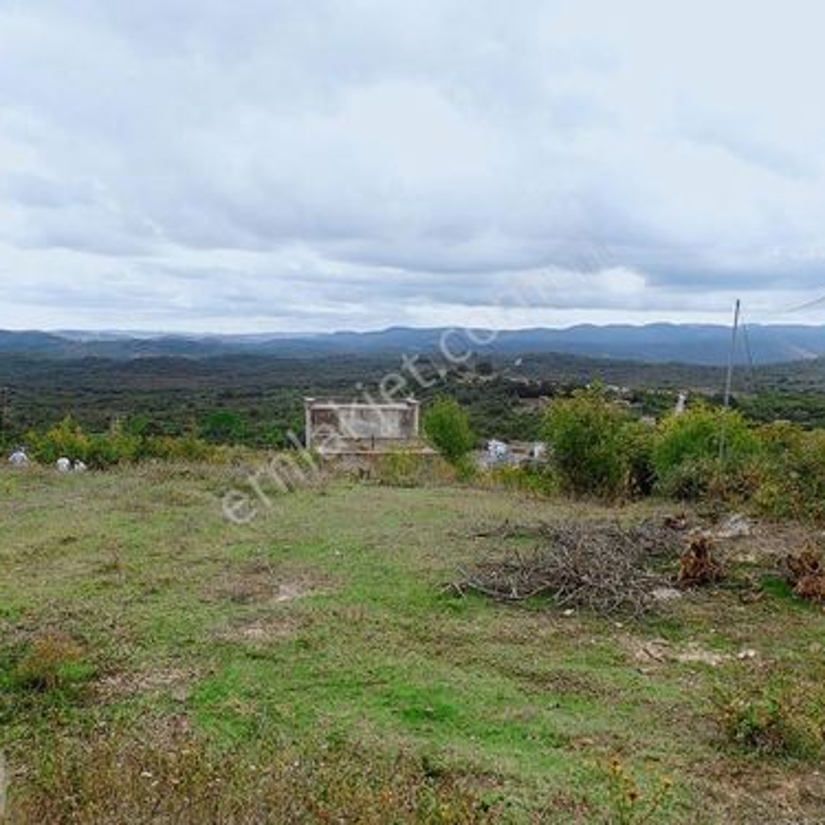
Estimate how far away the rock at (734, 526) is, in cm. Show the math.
Edge pixels: (712, 531), (751, 523)
Physical span: about 41.2 cm
Span in pixels = sqrt((751 - 712)^2 + (531 - 523)^2) = 40 px
Focal length: about 860 px
Depth = focal length * physical span / span in pixels = 860 * 41.2 / 40 = 885.8 cm
